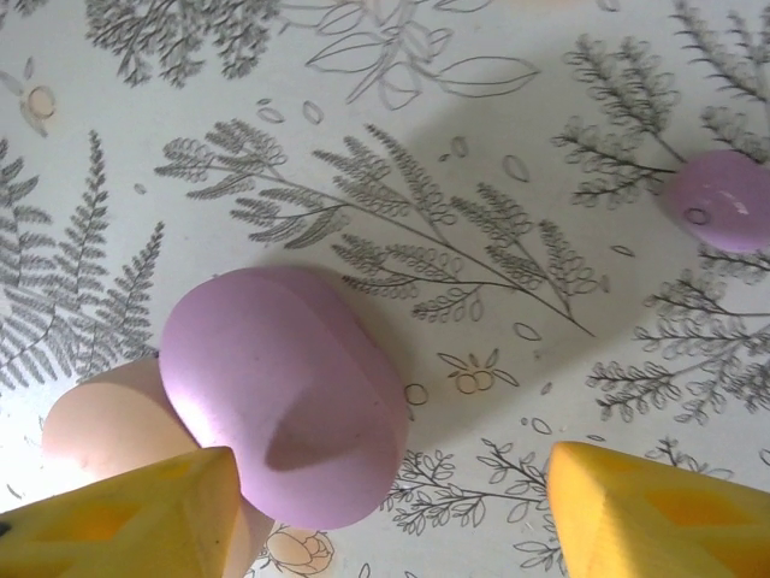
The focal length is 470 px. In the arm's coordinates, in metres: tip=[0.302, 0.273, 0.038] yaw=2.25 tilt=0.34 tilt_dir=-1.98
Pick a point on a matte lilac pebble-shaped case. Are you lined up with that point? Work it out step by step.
Matte lilac pebble-shaped case: at (283, 391)
Spot straight below the gripper: (400, 446)
Gap right in the image ≈ -0.024 m
Gap up in the image ≈ 0.014 m
Image right, in the arm's axes = (cos(yaw), sin(yaw)) = (cos(2.25), sin(2.25)) = (-0.628, 0.778)
Image up, in the arm's axes = (-sin(yaw), cos(yaw)) = (-0.778, -0.628)
Move = gap right × image right + gap up × image up = -0.024 × (-0.628, 0.778) + 0.014 × (-0.778, -0.628) = (0.004, -0.027) m
New position = tip + move = (0.302, 0.273) + (0.004, -0.027) = (0.306, 0.246) m
Distance to move = √(0.004² + (-0.027)²) = 0.027 m
Lined up (within 0.02 m)? 0.027 ≥ 0.02, so no
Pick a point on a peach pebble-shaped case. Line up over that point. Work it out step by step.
Peach pebble-shaped case: at (96, 416)
Spot straight below the gripper: (400, 446)
Gap right in the image ≈ -0.069 m
Gap up in the image ≈ 0.007 m
Image right, in the arm's axes = (cos(yaw), sin(yaw)) = (cos(2.25), sin(2.25)) = (-0.628, 0.778)
Image up, in the arm's axes = (-sin(yaw), cos(yaw)) = (-0.778, -0.628)
Move = gap right × image right + gap up × image up = -0.069 × (-0.628, 0.778) + 0.007 × (-0.778, -0.628) = (0.038, -0.058) m
New position = tip + move = (0.302, 0.273) + (0.038, -0.058) = (0.340, 0.215) m
Distance to move = √(0.038² + (-0.058)²) = 0.069 m
Lined up already (within 0.02 m)? 0.069 ≥ 0.02, so no
